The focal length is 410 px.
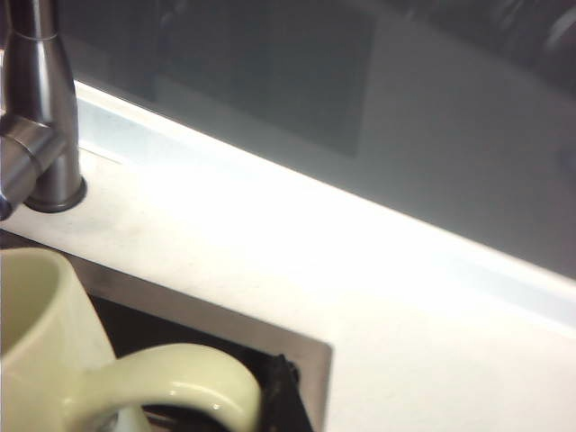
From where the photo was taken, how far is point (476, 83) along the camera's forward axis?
284 millimetres

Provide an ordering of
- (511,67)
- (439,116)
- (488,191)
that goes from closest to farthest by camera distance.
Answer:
(511,67), (439,116), (488,191)

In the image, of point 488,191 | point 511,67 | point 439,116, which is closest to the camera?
point 511,67

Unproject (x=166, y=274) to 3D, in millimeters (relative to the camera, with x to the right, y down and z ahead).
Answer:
(-98, 46, 319)

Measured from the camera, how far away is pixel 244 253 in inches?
14.01

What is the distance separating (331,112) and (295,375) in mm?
201

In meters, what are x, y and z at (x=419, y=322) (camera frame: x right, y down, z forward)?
(0.116, 0.099, 0.376)

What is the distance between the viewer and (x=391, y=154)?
0.340 m

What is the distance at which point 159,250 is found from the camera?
329 mm

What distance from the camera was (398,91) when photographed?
0.299 meters

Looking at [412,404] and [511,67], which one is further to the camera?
[412,404]

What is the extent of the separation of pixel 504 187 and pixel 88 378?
1.126 feet

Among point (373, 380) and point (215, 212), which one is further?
point (215, 212)

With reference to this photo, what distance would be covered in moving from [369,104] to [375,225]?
0.371 ft

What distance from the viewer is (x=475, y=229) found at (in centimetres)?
38.0

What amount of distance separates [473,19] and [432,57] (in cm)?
3.2

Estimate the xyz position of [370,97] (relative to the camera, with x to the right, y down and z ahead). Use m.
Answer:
(0.057, -0.087, 0.305)

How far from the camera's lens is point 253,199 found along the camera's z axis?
37.5 centimetres

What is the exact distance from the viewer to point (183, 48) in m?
0.300

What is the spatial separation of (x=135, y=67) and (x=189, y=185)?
0.356 ft

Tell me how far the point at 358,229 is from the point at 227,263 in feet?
0.409

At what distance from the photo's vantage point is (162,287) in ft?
1.012
